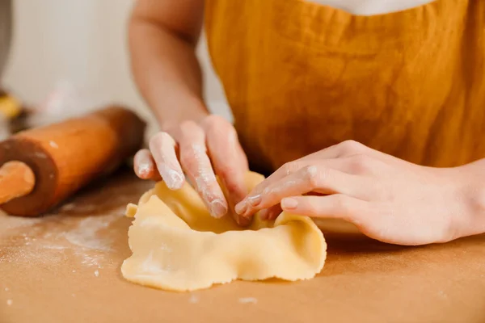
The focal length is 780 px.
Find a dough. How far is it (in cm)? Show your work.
Position in the image: (215, 244)
Edges: (129, 237), (325, 252)
Span in pixels = sqrt((325 - 129)^2 + (252 - 237)^2) = 197 px
Actual span: about 14.5 cm
Depth = focal length * actual span / span in pixels = 780 * 14.5 / 197 = 57.4 cm
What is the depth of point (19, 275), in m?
0.583
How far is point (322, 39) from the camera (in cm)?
68.9
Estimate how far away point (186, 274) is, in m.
0.561
